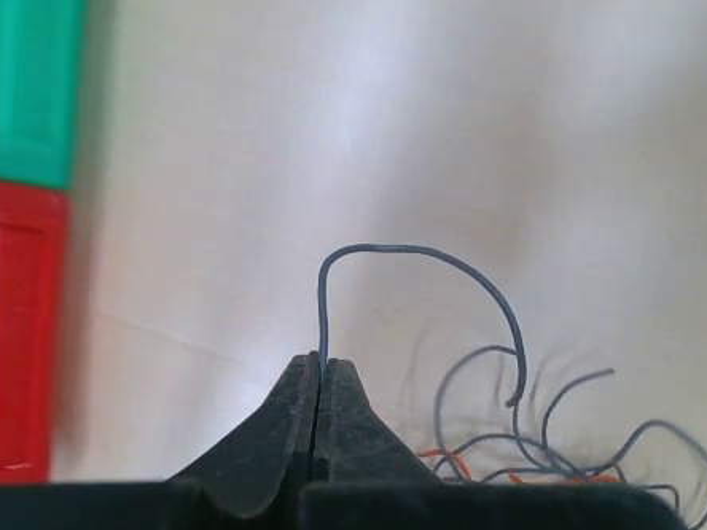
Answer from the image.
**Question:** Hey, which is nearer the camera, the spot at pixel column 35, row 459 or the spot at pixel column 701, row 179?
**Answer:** the spot at pixel column 35, row 459

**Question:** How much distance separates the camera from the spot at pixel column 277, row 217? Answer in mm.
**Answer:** 266 millimetres

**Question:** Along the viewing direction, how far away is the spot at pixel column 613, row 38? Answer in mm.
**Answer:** 268 millimetres

